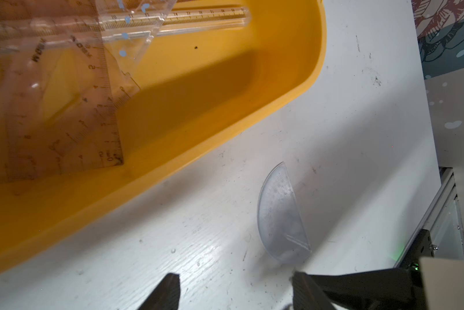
1. how far left right up down to get on the straight ruler located at (178, 21)
a) left 4 centimeters; up 12 centimeters
b) right 4 centimeters; up 12 centimeters
c) left 4 centimeters; down 12 centimeters
d) right 4 centimeters; down 12 centimeters
a
2. How much more forward travel do the fingers need to be level with the straight ruler located at (178, 21)?
a) 24 centimeters
b) 111 centimeters
c) 52 centimeters
d) 11 centimeters
d
